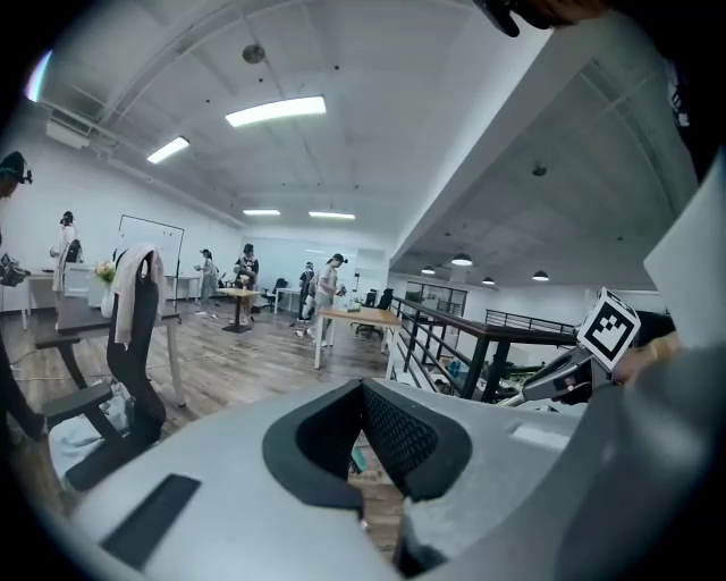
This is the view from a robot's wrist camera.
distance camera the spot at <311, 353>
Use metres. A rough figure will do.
2.48
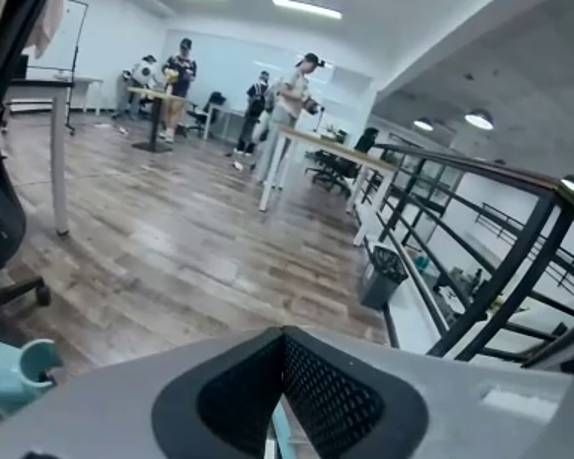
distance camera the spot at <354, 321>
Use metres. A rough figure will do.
1.16
